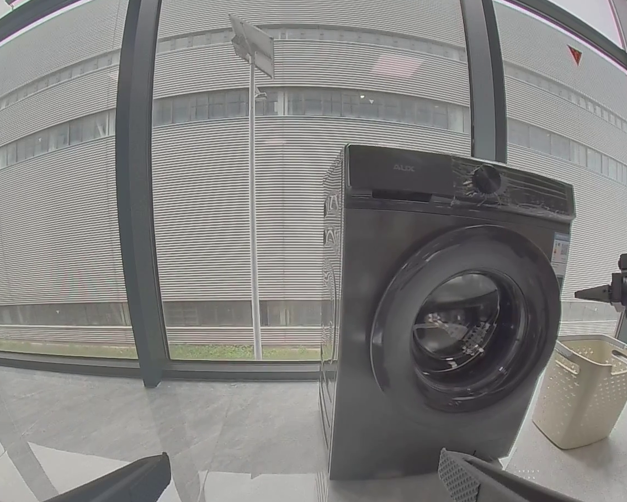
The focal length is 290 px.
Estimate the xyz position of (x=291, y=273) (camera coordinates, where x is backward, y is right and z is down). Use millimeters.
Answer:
(-1242, -94, 97)

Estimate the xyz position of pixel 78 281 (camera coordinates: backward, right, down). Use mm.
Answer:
(-1151, -1153, 99)

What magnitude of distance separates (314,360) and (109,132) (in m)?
1.42

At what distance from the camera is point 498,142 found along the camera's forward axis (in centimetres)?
107.8

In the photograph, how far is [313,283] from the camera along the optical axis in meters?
1.25

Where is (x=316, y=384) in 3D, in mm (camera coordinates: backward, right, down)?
(-1176, 18, 588)

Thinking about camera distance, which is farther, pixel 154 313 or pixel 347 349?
pixel 154 313

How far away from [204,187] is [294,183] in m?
0.38

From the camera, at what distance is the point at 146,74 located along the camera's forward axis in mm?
1041

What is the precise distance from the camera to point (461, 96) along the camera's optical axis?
121.8 cm

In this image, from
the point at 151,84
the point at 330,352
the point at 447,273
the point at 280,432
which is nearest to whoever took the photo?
the point at 447,273

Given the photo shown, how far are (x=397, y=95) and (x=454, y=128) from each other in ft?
0.97

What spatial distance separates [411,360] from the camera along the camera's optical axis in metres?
0.59

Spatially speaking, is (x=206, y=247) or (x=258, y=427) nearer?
(x=258, y=427)

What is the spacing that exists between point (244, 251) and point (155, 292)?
44.2 centimetres

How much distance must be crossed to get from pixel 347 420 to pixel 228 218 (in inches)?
36.29

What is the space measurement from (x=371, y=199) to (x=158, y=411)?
1.06 m

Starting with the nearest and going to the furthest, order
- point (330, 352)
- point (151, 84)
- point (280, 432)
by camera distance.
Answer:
point (330, 352), point (280, 432), point (151, 84)

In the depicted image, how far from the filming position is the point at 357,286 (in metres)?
0.56

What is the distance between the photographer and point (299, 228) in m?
1.22

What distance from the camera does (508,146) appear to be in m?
1.13

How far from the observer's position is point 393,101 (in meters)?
1.20

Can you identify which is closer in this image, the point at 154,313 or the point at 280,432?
the point at 280,432
